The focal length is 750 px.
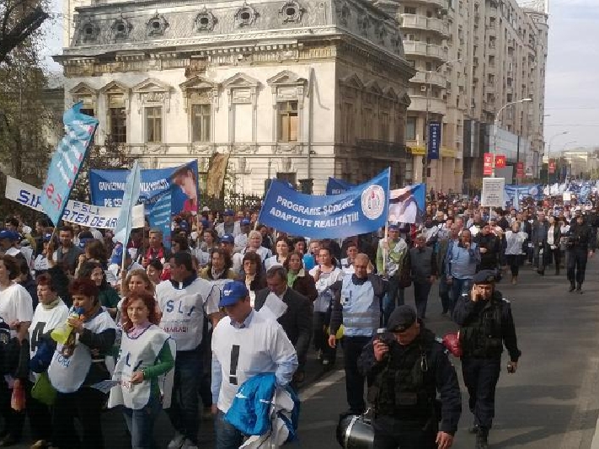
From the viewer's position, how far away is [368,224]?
1095 cm

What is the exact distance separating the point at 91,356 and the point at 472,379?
335cm

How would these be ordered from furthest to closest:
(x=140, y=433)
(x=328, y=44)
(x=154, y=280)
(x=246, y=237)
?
1. (x=328, y=44)
2. (x=246, y=237)
3. (x=154, y=280)
4. (x=140, y=433)

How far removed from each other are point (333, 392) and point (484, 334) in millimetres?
2591

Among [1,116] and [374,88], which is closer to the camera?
[1,116]

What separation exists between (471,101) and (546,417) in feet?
245

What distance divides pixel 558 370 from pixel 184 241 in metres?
5.18

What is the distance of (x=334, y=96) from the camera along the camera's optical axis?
3986cm

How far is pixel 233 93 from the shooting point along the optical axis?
42.0 meters

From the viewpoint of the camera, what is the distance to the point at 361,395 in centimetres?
749

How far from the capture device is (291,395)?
204 inches

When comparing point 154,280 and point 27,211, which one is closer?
point 154,280

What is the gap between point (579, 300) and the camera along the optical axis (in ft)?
52.3

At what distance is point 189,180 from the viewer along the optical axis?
13676 millimetres

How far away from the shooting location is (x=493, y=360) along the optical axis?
669 centimetres

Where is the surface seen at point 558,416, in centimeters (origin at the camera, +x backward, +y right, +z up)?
(-780, 270, -201)

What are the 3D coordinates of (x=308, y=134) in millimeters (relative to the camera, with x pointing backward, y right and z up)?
(-40559, 503, 4879)

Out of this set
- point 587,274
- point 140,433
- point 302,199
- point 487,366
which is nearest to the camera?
point 140,433

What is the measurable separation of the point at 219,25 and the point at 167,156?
817 cm

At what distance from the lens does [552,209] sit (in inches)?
1151

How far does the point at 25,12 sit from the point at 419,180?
4513cm

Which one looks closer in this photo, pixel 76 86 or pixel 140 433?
pixel 140 433

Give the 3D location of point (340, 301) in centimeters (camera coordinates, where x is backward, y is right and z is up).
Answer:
(-796, 44, -81)
